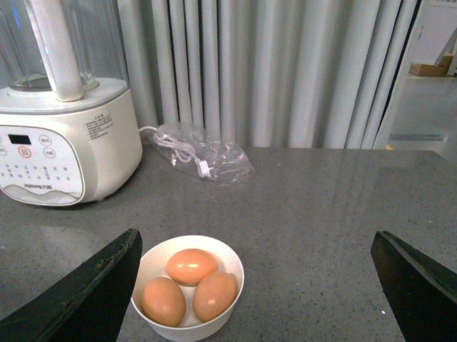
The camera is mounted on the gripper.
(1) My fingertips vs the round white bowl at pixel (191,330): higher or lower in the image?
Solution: higher
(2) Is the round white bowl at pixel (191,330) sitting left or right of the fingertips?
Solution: left
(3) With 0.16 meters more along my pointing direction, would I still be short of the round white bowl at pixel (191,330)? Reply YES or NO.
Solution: NO
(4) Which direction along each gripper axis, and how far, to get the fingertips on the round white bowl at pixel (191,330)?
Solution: 0.043 meters left, then 0.181 meters down, then 0.074 meters forward
